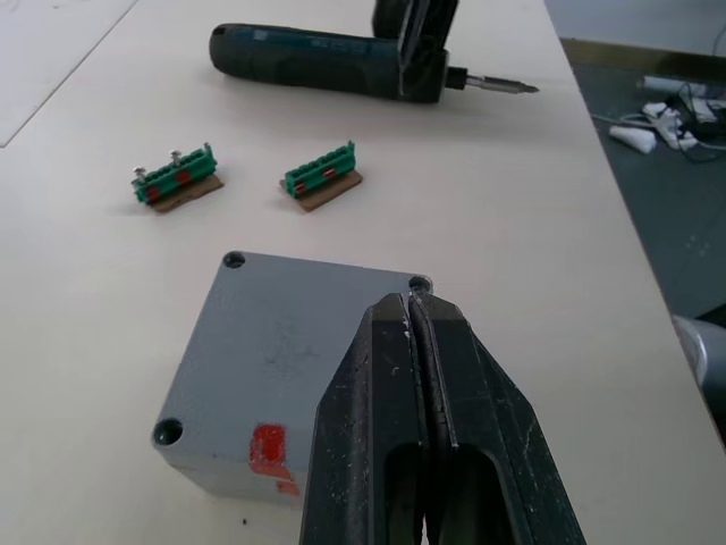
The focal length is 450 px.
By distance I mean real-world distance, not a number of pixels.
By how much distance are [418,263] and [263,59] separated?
0.18 m

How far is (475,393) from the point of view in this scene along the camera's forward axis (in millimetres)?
63

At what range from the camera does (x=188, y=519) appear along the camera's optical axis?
0.488 feet

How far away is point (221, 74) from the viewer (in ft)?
1.05

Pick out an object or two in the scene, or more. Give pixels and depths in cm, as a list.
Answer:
- box [273,362]: 13.1 cm

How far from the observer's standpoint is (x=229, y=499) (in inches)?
6.04

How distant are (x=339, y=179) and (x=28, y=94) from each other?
22.5cm

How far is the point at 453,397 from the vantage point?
6.2 centimetres

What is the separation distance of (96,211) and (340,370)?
0.21m

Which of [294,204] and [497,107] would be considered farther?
[497,107]

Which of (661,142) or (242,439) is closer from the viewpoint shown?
(242,439)

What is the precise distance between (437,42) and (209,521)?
10.46 inches

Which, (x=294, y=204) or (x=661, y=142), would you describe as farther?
(x=661, y=142)

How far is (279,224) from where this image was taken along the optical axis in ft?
0.79

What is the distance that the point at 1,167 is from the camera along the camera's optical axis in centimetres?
25.2

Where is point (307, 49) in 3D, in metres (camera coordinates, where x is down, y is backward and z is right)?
(-0.145, -0.291, -0.037)

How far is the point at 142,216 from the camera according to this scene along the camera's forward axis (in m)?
0.24

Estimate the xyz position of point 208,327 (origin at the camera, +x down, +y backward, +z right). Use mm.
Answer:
(17, -137, -48)
